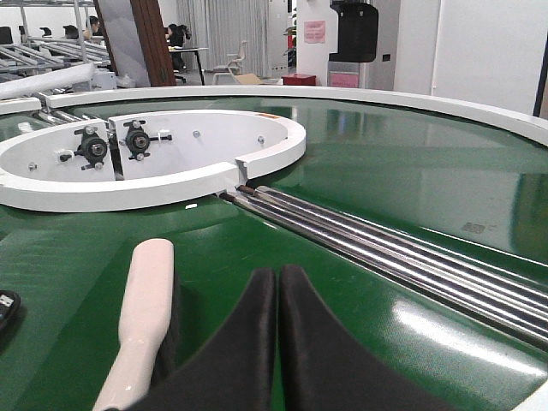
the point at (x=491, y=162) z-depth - 800 millimeters.
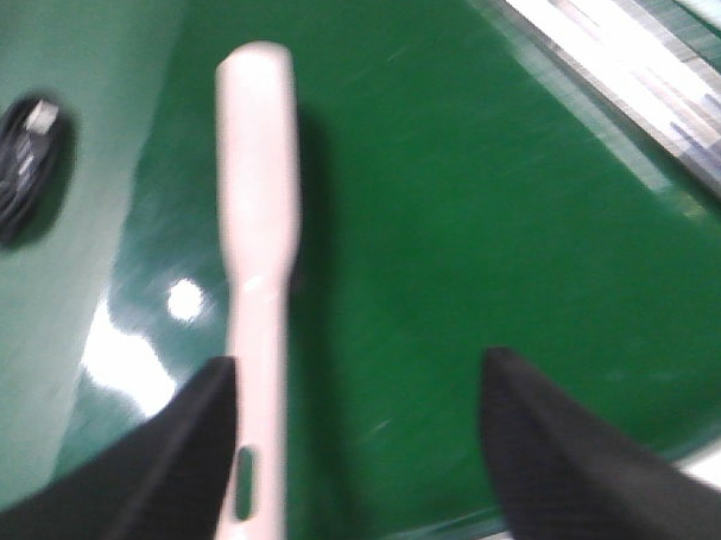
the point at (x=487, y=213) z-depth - 359 millimeters.
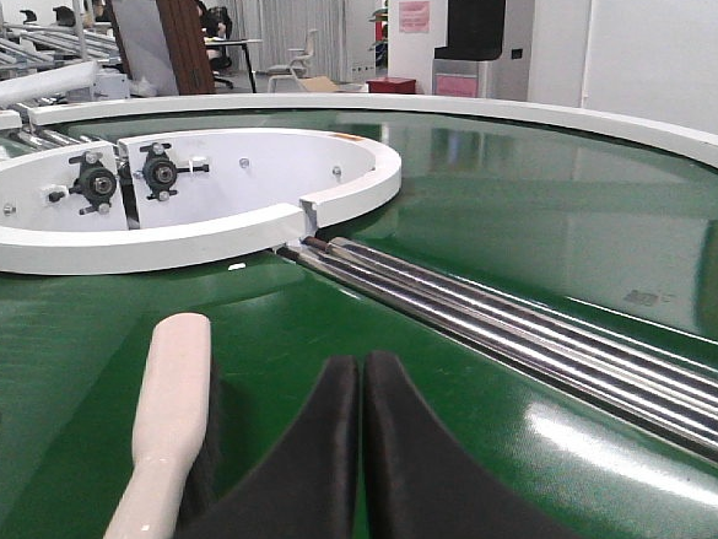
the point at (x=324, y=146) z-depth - 1078 millimeters.
